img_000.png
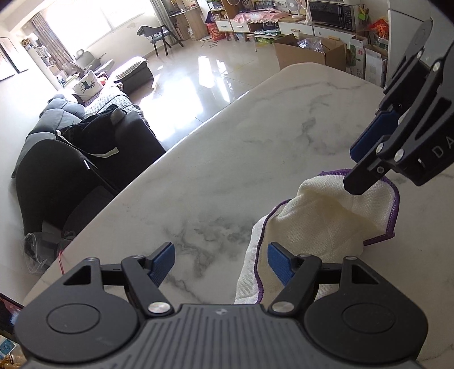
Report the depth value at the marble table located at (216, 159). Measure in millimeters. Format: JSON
{"value_mm": 325}
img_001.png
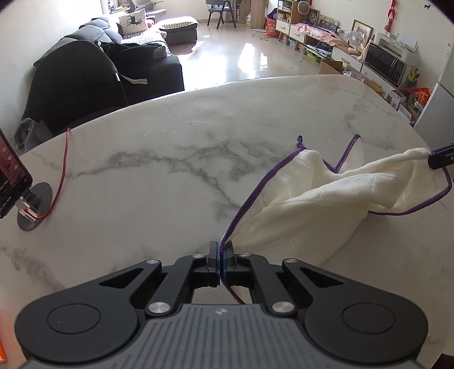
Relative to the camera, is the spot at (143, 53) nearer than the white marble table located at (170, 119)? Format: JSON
{"value": false}
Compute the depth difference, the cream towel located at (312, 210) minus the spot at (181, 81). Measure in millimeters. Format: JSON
{"value_mm": -811}
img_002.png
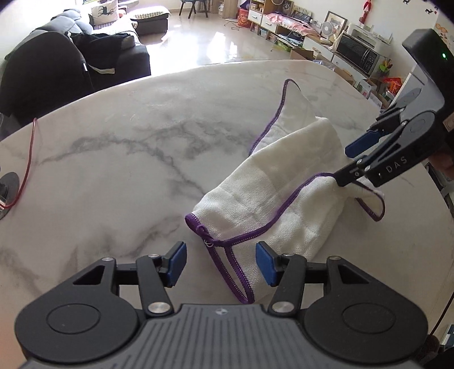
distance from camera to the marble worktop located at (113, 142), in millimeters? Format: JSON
{"value_mm": 247}
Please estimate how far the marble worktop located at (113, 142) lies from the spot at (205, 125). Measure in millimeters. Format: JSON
{"value_mm": 126}
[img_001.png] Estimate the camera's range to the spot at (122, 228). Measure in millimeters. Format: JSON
{"value_mm": 211}
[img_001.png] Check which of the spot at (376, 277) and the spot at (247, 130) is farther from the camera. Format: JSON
{"value": "spot at (247, 130)"}
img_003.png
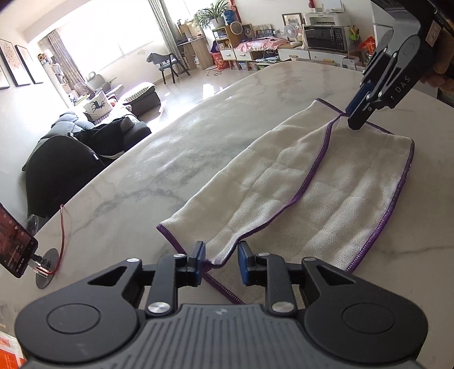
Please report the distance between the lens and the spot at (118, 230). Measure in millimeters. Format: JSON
{"value_mm": 261}
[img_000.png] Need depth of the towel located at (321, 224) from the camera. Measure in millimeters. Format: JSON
{"value_mm": 167}
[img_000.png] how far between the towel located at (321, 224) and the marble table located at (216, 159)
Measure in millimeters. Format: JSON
{"value_mm": 201}
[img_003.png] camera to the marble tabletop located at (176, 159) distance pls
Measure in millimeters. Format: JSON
{"value_mm": 327}
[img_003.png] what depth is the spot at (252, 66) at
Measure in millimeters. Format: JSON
{"value_mm": 2726}
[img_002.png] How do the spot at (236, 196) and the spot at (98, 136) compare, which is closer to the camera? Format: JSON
{"value": "spot at (236, 196)"}
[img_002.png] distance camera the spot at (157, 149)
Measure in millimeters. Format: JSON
{"value_mm": 247}
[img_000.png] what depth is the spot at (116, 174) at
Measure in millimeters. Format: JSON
{"value_mm": 960}
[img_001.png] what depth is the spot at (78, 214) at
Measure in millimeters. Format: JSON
{"value_mm": 219}
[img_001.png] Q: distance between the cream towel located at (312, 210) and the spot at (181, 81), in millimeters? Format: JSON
{"value_mm": 1049}
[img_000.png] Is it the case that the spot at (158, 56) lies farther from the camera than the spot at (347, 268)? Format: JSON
{"value": true}
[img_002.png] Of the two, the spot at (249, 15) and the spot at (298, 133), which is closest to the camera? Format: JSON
{"value": "spot at (298, 133)"}
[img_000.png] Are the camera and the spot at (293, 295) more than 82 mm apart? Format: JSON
{"value": false}
